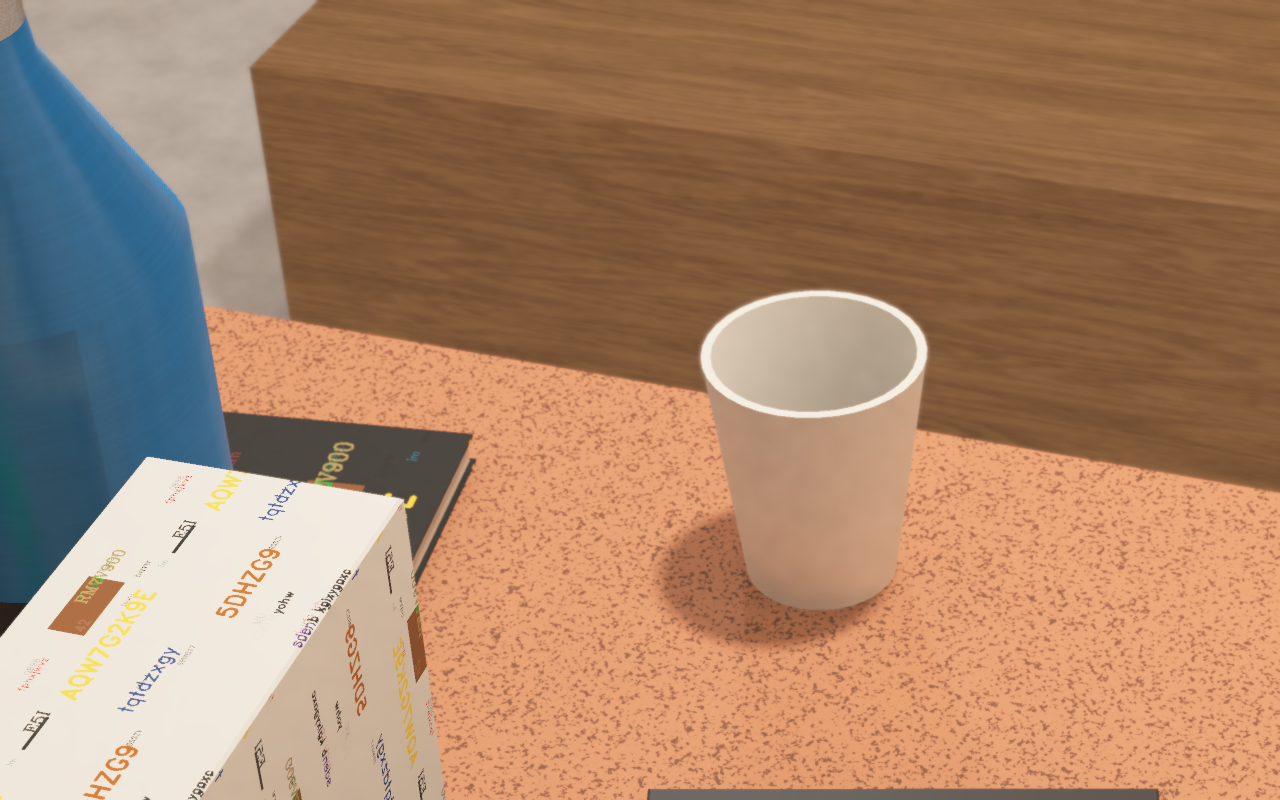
Operator: The spot at (x=475, y=568) is it farther from camera than the spot at (x=176, y=693)?
Robot: Yes
Operator: In this picture, how far from the camera is the cup at (x=817, y=464)? Answer in mm. Just the number.
Robot: 912
Operator: I'm trying to figure out if the spot at (x=326, y=476) or the spot at (x=907, y=237) is closer to the camera. Which?
Robot: spot at (x=326, y=476)
Operator: Range to the spot at (x=604, y=167)? Answer in mm. Just the number.
Robot: 2123
Operator: What distance is there between the cup at (x=817, y=464) and the spot at (x=176, y=693)? Answer in mm. Just the number.
Robot: 337
Operator: Along the viewing direction, how far away is the spot at (x=780, y=481)? Answer in mm. Just the number.
Robot: 920
Operator: From where this photo was taken, how far away is the spot at (x=977, y=488)? Answer in mm. Just the number.
Robot: 1004
